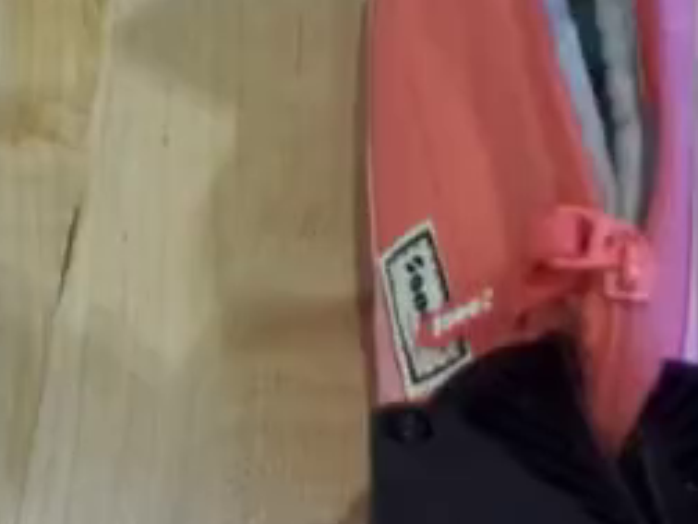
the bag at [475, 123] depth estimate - 0.204 m.
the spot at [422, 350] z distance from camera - 0.209 m.
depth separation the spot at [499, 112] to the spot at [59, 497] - 0.048 m.
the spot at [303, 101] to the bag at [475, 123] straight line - 0.119 m.
